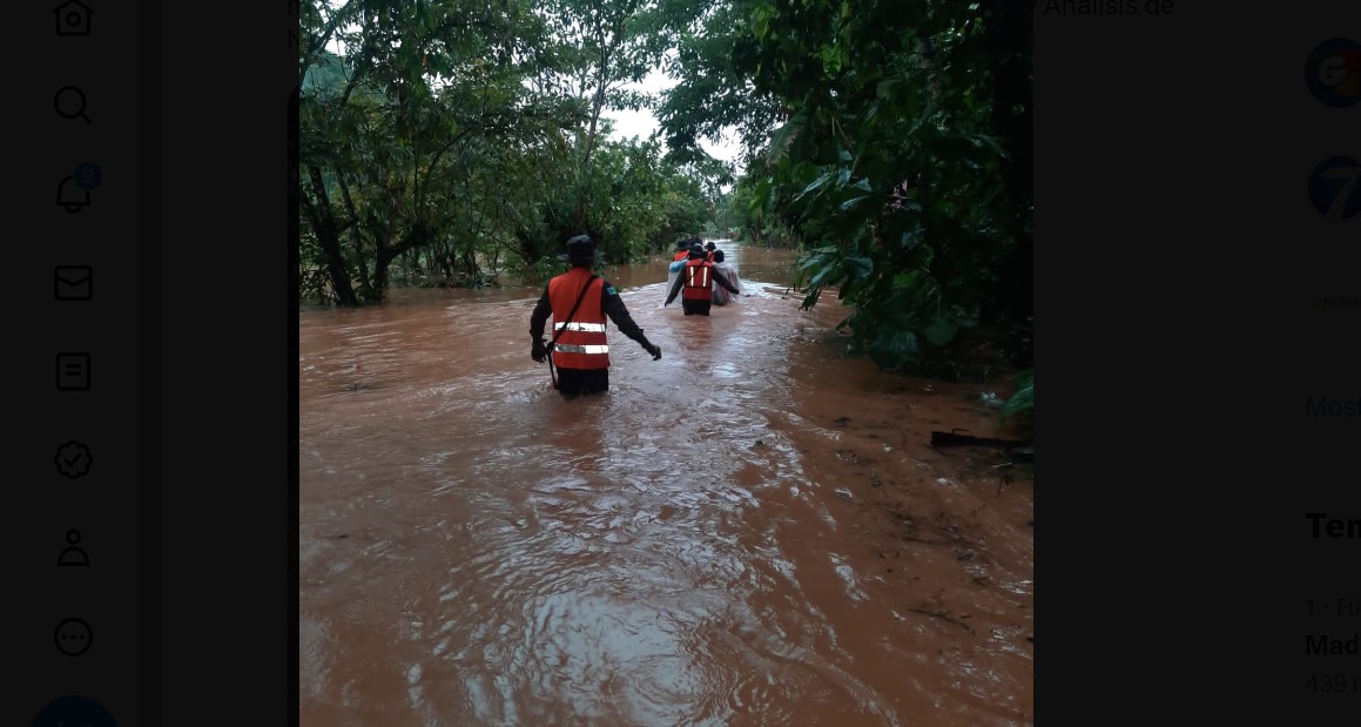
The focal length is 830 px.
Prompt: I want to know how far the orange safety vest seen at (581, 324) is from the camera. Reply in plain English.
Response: I'd say 493 cm.

